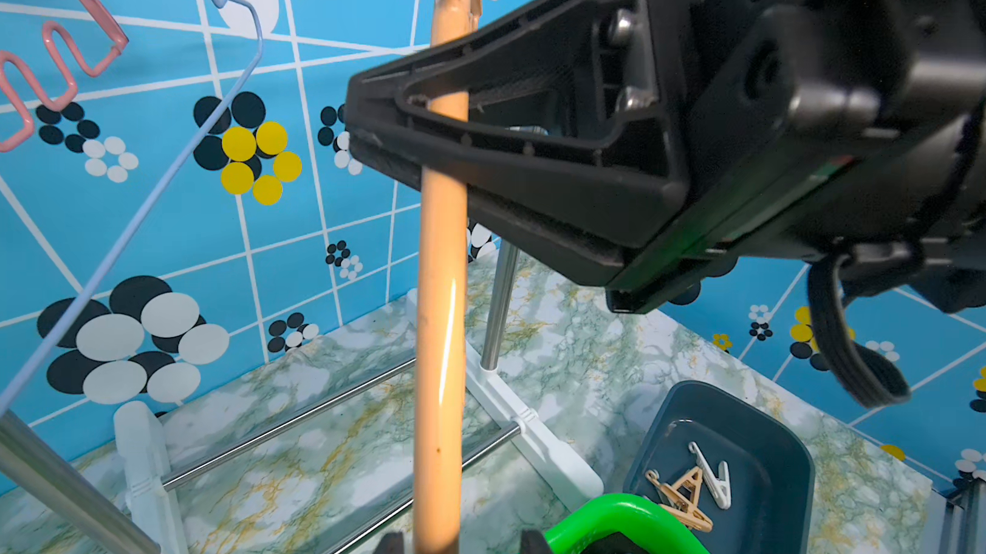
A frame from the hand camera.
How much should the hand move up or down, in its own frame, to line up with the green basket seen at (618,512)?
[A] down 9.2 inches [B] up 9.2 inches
A
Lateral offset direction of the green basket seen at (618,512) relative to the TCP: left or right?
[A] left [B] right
B
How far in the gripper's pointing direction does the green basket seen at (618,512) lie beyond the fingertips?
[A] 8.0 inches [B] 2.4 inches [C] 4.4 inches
A
